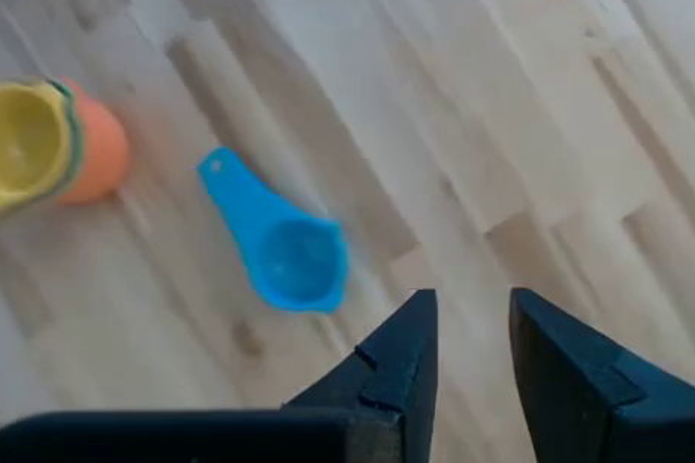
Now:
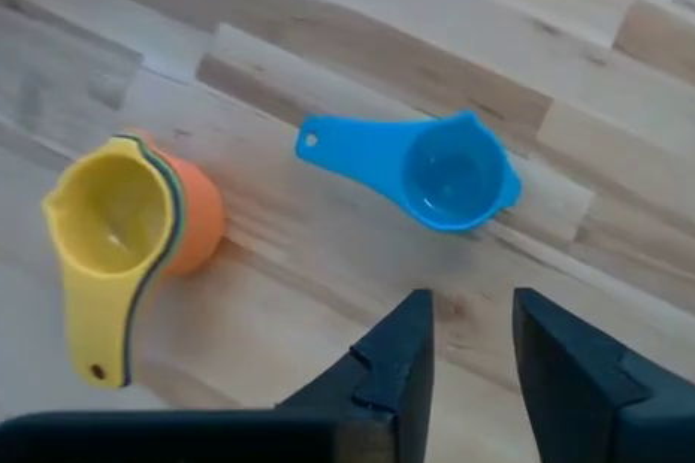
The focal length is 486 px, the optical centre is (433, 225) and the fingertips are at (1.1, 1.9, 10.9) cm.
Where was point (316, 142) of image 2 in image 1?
[217, 170]
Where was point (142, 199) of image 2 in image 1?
[51, 142]
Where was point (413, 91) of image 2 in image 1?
[322, 175]
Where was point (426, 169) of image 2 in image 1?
[285, 245]
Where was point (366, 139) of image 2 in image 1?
[251, 198]
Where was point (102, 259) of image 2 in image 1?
out of view
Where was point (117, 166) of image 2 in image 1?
[40, 106]
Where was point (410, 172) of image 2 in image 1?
[269, 242]
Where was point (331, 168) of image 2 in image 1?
[216, 200]
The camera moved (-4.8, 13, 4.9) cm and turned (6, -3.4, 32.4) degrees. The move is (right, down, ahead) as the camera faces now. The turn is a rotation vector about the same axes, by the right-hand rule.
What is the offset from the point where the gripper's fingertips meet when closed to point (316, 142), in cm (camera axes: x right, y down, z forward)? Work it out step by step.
Same point in image 1: (217, 170)
Lens distortion: small
Without the rotation = (217, 170) rotated by (-6, 3.4, -32.4) degrees = (266, 333)
Parallax in y = 333 − 142 = 191 px
Pixels from centre = 333 − 225 = 108 px
Depth = (focal length × move down − pixels from centre × move ahead) ÷ parallax = (486 × 13 − 108 × 4.9) ÷ 191 = (6318 − 529.2) ÷ 191 = 5788.8 ÷ 191 = 30.3 cm
Right of the camera = (x − centre x) × depth ÷ focal length = (316 − 433) × 30.3 ÷ 486 = -7.3 cm
Down from the camera = (y − centre y) × depth ÷ focal length = (142 − 225) × 30.3 ÷ 486 = -5.2 cm
From the fingertips = (right, down, depth) − fingertips = (-7.3, -5.2, 30.3) − (1.1, 1.9, 10.9) = (-8.4, -7.1, 19.4) cm
Between the fingers? no
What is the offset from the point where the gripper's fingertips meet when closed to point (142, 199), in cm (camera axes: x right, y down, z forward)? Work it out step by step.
Same point in image 1: (51, 142)
Lens distortion: small
Without the rotation = (51, 142) rotated by (-6, 3.4, -32.4) degrees = (119, 395)
Parallax in y = 395 − 199 = 196 px
Pixels from centre = 395 − 225 = 170 px
Depth = (focal length × move down − pixels from centre × move ahead) ÷ parallax = (486 × 13 − 170 × 4.9) ÷ 196 = (6318 − 833) ÷ 196 = 5485 ÷ 196 = 28.0 cm
Right of the camera = (x − centre x) × depth ÷ focal length = (142 − 433) × 28.0 ÷ 486 = -16.8 cm
Down from the camera = (y − centre y) × depth ÷ focal length = (199 − 225) × 28.0 ÷ 486 = -1.5 cm
From the fingertips = (right, down, depth) − fingertips = (-16.8, -1.5, 28.0) − (1.1, 1.9, 10.9) = (-17.9, -3.4, 17.1) cm
Between the fingers? no
